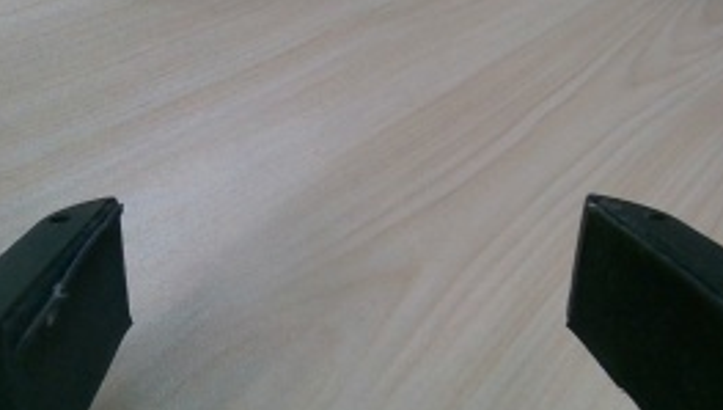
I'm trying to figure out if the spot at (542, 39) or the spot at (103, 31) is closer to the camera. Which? spot at (103, 31)
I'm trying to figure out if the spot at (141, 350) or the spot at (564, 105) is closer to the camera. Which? spot at (141, 350)
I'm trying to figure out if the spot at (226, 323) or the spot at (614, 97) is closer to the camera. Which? spot at (226, 323)
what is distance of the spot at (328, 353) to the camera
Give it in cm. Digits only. 14.4
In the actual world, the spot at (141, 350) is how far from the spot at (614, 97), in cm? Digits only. 19.6
